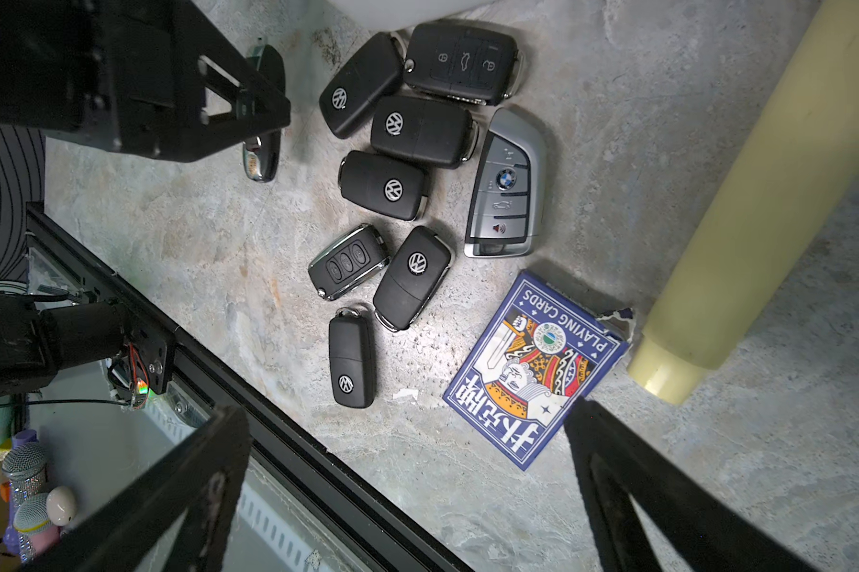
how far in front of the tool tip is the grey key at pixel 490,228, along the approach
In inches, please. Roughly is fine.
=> 5 inches
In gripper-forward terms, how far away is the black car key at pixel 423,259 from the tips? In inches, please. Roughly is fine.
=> 5 inches
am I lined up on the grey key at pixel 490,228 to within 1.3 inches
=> Nope
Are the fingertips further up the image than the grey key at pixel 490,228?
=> Nope
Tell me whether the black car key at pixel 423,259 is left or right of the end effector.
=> Right
